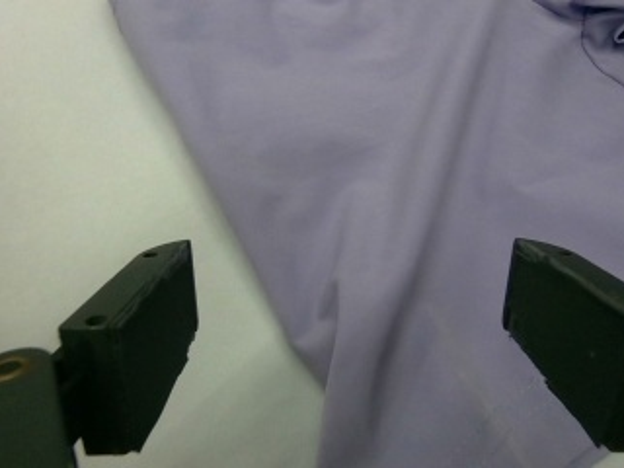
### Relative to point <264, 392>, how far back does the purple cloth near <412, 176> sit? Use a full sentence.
The front-to-back separation from point <264, 392> back to the purple cloth near <412, 176> is 39 mm.

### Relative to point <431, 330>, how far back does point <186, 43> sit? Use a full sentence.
The front-to-back separation from point <431, 330> back to point <186, 43> is 70 mm.

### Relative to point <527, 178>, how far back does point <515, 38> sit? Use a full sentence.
The front-to-back separation from point <527, 178> back to point <515, 38> is 42 mm.

